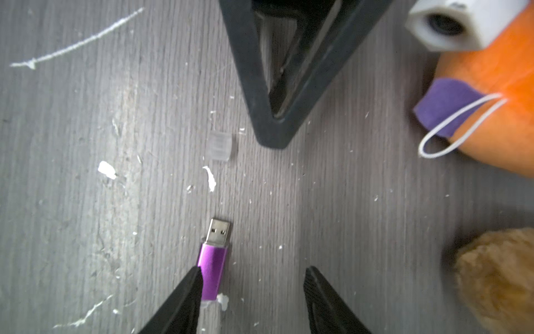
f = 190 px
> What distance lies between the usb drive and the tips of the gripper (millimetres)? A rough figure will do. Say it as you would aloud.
thirty-three millimetres
